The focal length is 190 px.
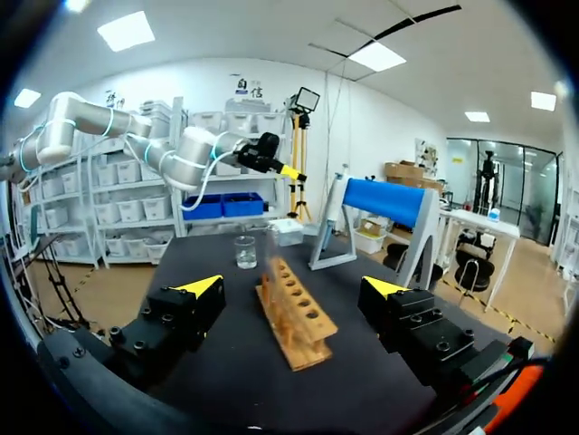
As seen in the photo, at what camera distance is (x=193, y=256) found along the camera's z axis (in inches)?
22.92

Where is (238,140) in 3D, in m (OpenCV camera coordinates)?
(-0.159, -0.203, 0.509)

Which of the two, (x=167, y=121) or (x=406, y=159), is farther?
(x=406, y=159)

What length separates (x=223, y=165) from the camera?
171.0cm

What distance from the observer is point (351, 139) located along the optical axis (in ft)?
9.391

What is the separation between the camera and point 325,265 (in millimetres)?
550

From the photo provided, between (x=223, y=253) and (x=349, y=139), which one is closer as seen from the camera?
(x=223, y=253)

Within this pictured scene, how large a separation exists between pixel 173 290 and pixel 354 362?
0.303 metres

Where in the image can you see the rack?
(295, 315)

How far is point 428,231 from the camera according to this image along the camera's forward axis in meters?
0.260

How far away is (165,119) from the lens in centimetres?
154.9

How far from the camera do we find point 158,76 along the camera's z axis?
1.583m

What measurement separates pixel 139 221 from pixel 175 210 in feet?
1.543

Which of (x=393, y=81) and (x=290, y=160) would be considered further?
(x=393, y=81)

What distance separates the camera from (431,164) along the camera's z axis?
386.1 cm

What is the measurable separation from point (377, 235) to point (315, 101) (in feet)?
5.663

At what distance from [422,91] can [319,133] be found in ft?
7.368

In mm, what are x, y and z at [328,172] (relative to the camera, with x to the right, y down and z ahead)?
(538, -588, 2826)

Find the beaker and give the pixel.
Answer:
(244, 252)
